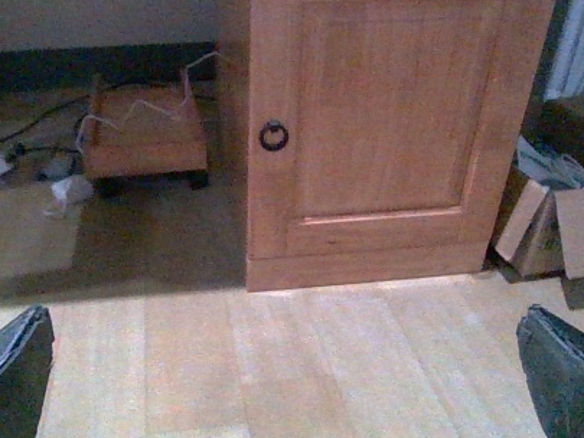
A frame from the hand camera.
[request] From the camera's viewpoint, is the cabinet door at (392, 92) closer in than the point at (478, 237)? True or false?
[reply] True
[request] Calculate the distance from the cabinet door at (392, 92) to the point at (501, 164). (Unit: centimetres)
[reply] Roughly 22.1 cm
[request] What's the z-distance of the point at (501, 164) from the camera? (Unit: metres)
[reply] Roughly 0.901 m
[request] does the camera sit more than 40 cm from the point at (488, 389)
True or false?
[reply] True
